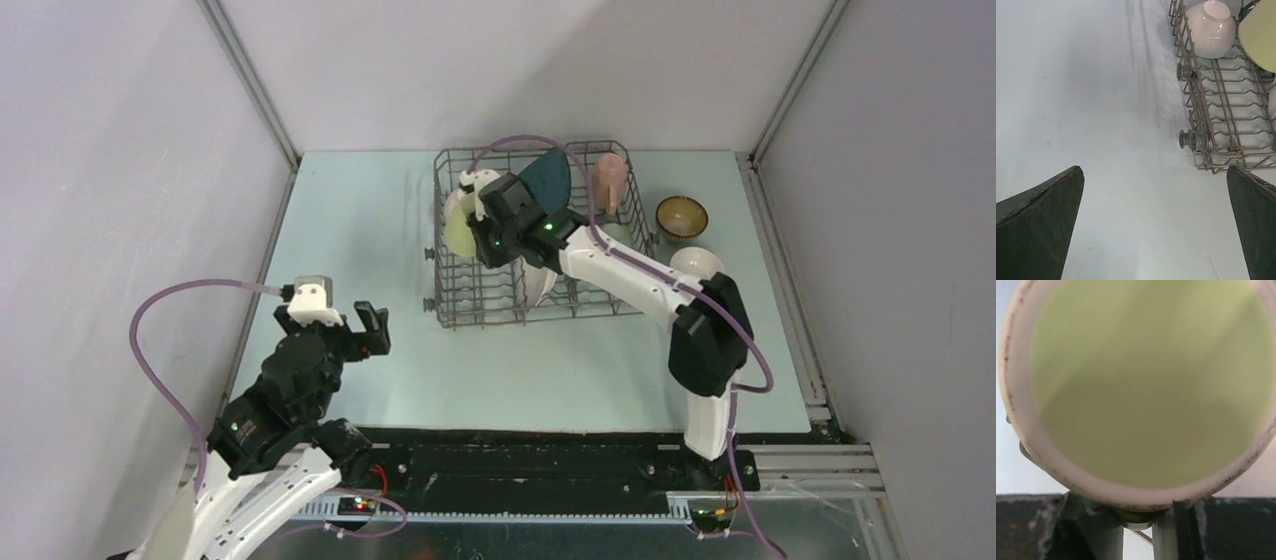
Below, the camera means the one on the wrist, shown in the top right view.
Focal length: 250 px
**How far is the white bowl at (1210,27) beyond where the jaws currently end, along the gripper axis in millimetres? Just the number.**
367

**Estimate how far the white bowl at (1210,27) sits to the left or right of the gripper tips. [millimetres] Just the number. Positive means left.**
-101

